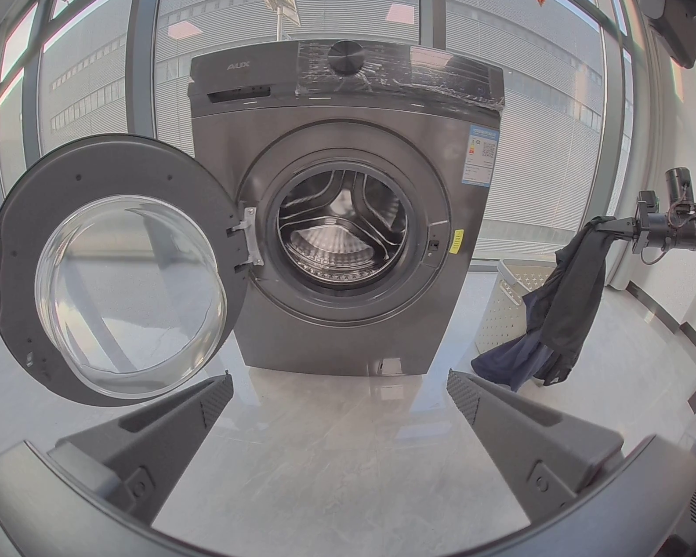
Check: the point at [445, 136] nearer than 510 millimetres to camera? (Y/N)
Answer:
Y.
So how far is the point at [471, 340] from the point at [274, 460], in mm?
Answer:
Measured point to point, the point at [471, 340] and the point at [274, 460] are 812 millimetres apart.
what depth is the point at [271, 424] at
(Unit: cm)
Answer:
From the viewpoint of this photo, the point at [271, 424] is 55.1 centimetres away.
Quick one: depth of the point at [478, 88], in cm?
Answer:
The range from the camera to the point at [478, 88] is 28.5 centimetres.
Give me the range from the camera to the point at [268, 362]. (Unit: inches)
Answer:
The range from the camera to the point at [268, 362] is 26.2 inches.
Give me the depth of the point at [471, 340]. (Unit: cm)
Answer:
From the viewpoint of this photo, the point at [471, 340] is 86.1 centimetres away.
